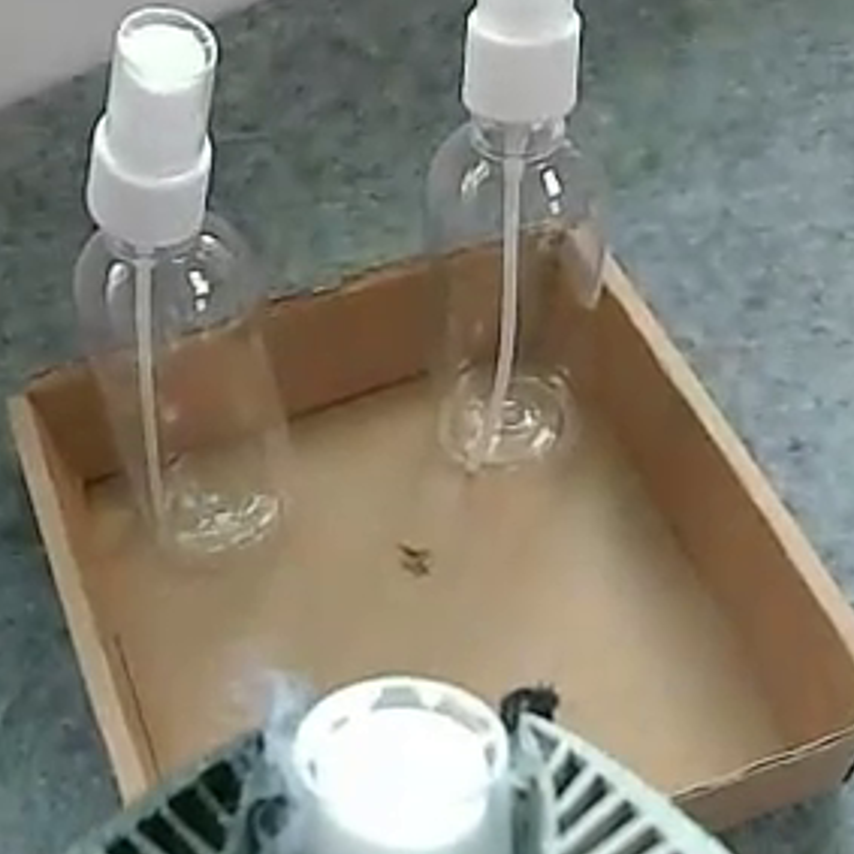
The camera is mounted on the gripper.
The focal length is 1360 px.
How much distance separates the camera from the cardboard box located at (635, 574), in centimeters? roughly 33.7 centimeters
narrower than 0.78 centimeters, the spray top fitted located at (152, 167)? no
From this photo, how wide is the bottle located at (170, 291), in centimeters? roughly 4.0 centimeters
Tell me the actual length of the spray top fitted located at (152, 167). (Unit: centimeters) roughly 4.3 centimeters
